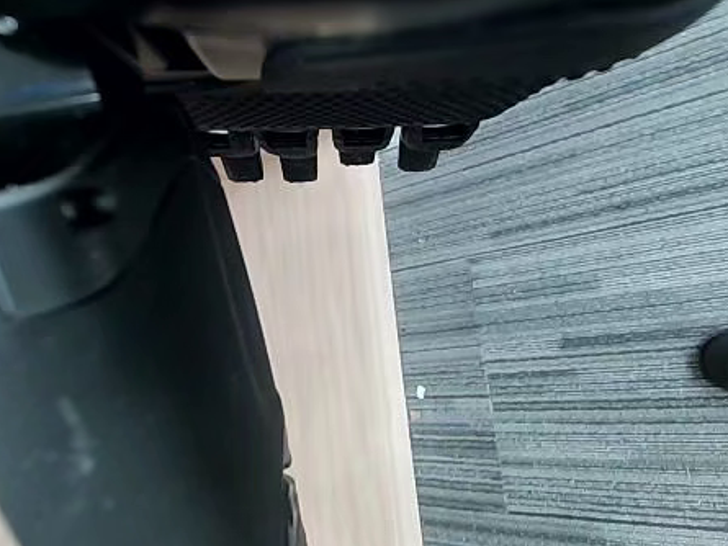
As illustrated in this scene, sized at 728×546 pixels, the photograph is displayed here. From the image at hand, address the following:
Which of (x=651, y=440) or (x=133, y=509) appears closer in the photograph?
(x=133, y=509)

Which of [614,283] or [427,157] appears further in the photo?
[614,283]

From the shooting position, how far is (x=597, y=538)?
1.817ft

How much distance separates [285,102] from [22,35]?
35 millimetres

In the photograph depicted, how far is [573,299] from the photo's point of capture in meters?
0.579

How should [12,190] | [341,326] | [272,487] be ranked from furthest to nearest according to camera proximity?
1. [341,326]
2. [272,487]
3. [12,190]

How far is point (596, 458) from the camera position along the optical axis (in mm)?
558

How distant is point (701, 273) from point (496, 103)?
54.2cm

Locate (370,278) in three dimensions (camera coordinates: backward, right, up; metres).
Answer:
(-0.676, 0.008, -0.007)

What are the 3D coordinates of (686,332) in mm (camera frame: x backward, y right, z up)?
(-520, 327, -60)

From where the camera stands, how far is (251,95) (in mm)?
66

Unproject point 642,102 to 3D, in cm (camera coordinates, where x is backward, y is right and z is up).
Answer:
(-55.2, 30.3, 18.7)

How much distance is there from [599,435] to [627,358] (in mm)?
90

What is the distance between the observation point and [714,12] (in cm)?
52.2

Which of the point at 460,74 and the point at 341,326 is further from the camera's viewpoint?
the point at 341,326

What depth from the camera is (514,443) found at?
1.989 ft

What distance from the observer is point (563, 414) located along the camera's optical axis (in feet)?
1.898

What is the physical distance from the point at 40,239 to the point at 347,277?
636mm

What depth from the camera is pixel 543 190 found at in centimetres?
60.2

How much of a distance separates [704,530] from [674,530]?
26 millimetres

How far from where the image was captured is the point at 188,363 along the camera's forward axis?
0.186 feet

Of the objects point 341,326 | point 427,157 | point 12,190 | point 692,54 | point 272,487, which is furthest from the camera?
point 341,326

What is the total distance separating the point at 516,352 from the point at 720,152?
0.295 meters
